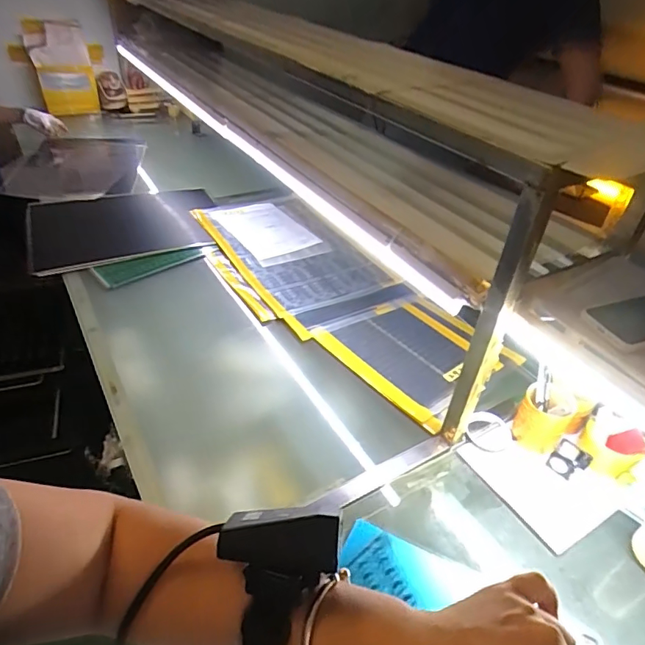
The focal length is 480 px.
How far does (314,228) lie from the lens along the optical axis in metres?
1.44

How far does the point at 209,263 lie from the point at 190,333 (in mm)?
216

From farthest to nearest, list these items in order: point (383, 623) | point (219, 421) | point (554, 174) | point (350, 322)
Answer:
1. point (350, 322)
2. point (219, 421)
3. point (554, 174)
4. point (383, 623)

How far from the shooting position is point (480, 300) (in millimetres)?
706

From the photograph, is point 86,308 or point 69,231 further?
point 69,231

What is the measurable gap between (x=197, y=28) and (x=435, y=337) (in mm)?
926

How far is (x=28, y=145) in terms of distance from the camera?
5.336 ft

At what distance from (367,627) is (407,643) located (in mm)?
23

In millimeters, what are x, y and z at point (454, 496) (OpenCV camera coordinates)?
(212, 280, 779)

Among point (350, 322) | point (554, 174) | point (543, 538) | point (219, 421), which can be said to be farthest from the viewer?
point (350, 322)

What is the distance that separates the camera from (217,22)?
111.1 centimetres

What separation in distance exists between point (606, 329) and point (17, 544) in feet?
2.10

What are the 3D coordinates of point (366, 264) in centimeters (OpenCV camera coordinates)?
(11.7, -15.4, 129.4)

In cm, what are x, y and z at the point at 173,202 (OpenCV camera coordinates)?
(-45.0, -36.3, 146.4)

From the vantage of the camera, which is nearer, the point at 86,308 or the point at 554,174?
the point at 554,174

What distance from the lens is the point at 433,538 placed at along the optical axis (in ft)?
2.41

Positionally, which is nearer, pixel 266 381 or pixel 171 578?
pixel 171 578

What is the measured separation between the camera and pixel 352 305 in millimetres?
1155

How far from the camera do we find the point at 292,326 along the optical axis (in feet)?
3.47

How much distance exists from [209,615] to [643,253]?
65.73 inches

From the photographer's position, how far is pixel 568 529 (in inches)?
29.49

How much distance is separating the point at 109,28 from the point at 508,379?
1660 millimetres

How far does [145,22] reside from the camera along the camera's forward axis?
1388 mm
